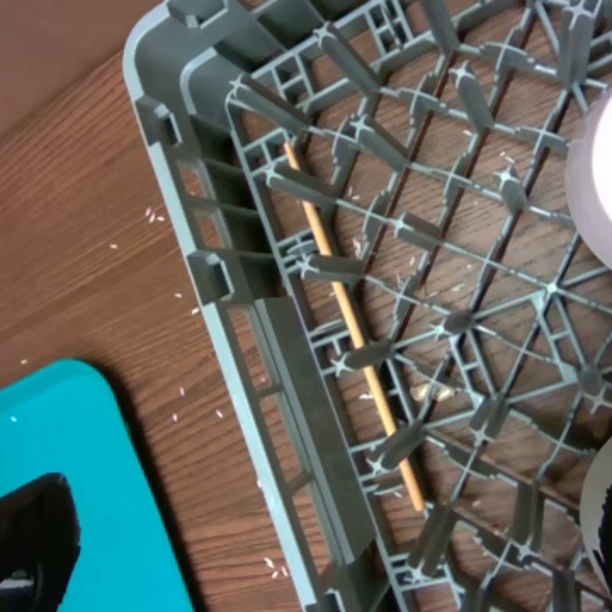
> What lateral direction should the gripper take to retreat from the grey dish rack @ (298, 398)?
right
> On the screen, to get to the wooden stick @ (291, 152), which vertical direction does the grey dish rack @ (298, 398) need to take?
up
> In the photo, does the wooden stick @ (291, 152) sit to the right or to the left of the fingertips?
left
